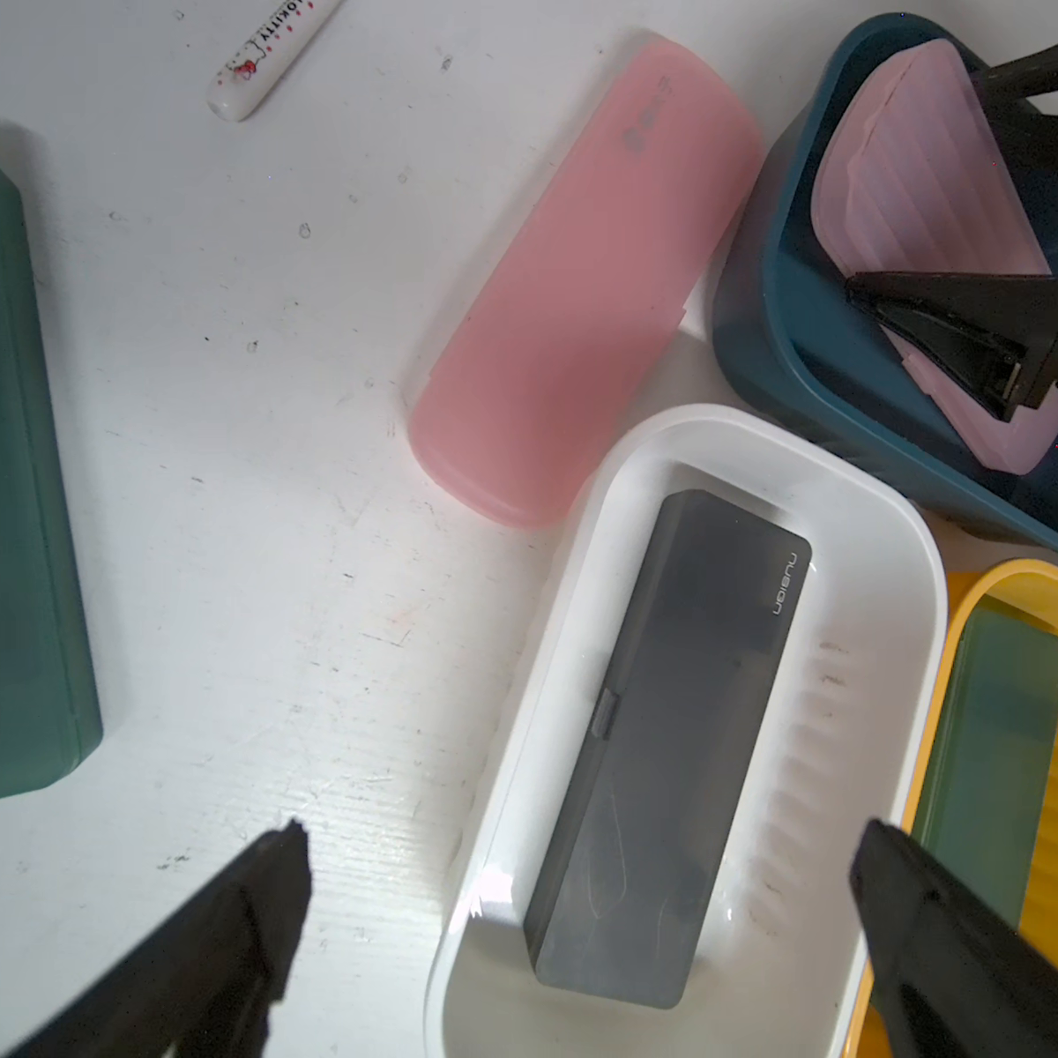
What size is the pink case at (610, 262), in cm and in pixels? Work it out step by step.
Real size ≈ 21.6 cm
Edges: (462, 501), (723, 83)
Size in the image = √((723 − 462)² + (501 − 83)²) = 493 px
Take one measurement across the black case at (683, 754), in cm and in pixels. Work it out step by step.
Real size ≈ 7.2 cm
Edges: (589, 727), (745, 773)
Size in the image = √((745 − 589)² + (773 − 727)²) = 163 px
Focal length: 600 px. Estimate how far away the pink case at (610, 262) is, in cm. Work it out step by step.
Depth = focal length × real size / size in the image = 600 × 21.6 / 493 = 26.3 cm
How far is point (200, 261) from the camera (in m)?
0.225
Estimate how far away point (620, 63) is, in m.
0.279
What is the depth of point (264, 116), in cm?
23.3
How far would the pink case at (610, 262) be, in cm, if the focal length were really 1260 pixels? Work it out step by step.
Depth = focal length × real size / size in the image = 1260 × 21.6 / 493 = 55.2 cm
